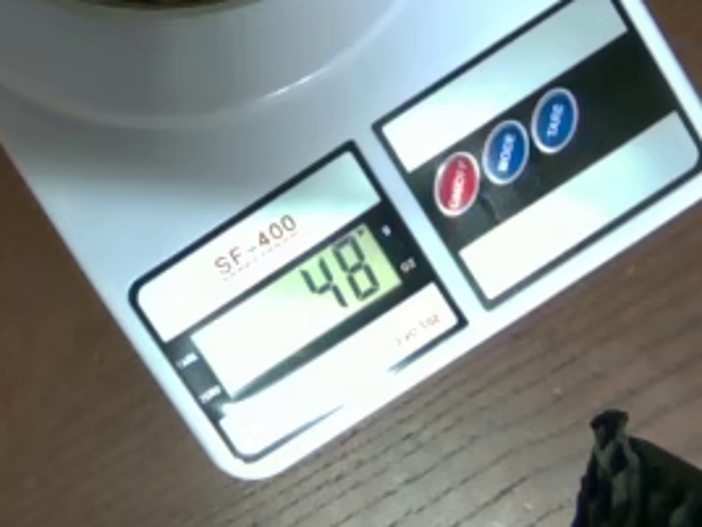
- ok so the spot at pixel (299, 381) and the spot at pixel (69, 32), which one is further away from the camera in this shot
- the spot at pixel (299, 381)
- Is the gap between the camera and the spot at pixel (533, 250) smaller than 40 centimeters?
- yes
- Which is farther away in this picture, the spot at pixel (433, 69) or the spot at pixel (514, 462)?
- the spot at pixel (514, 462)
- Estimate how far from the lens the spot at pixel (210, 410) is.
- 21.5 centimeters
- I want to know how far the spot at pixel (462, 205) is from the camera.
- 22.1 centimeters
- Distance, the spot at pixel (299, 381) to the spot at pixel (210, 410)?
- 2.3 centimeters
